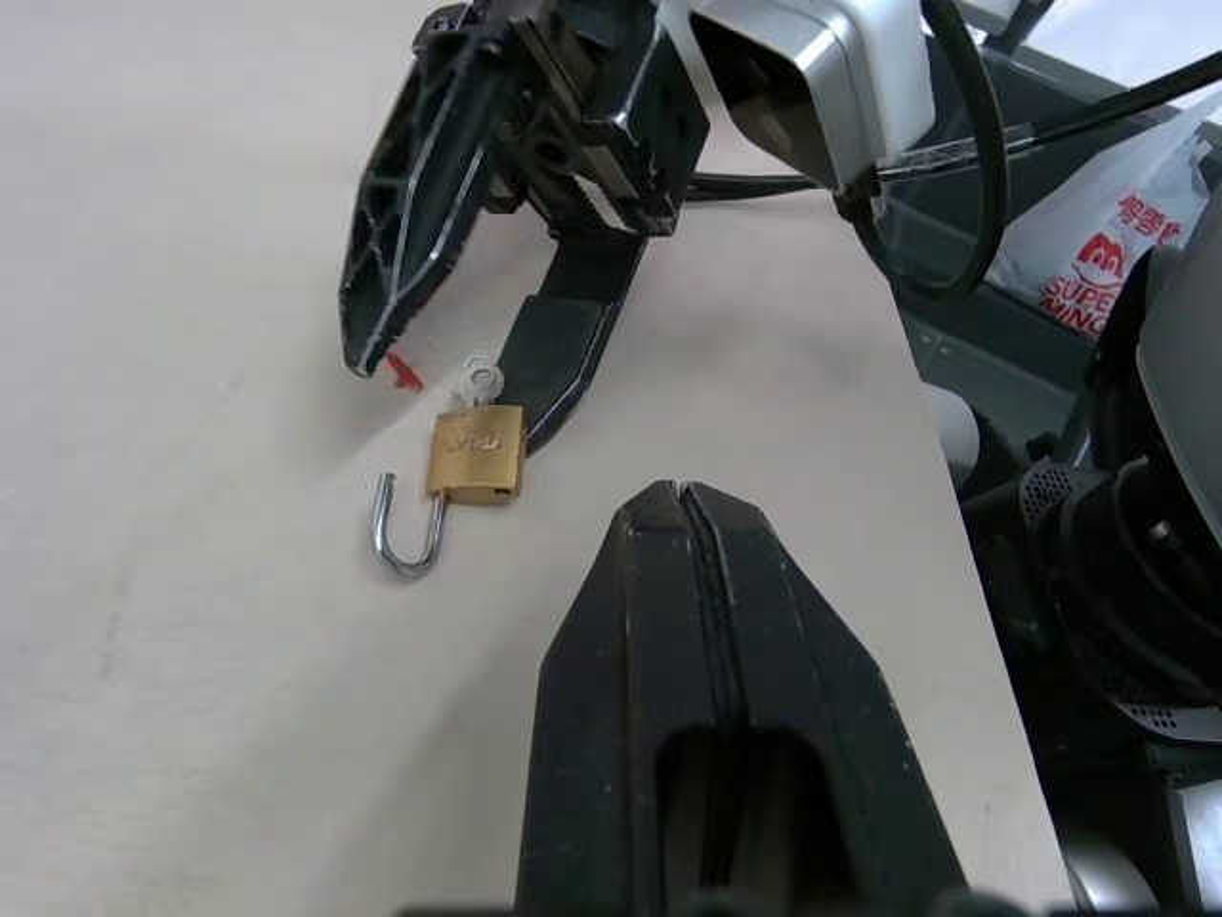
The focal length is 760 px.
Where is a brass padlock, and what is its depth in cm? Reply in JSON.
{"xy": [478, 459], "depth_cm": 18.6}
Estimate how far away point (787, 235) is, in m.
0.29
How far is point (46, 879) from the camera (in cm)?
12.7
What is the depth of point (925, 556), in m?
0.21
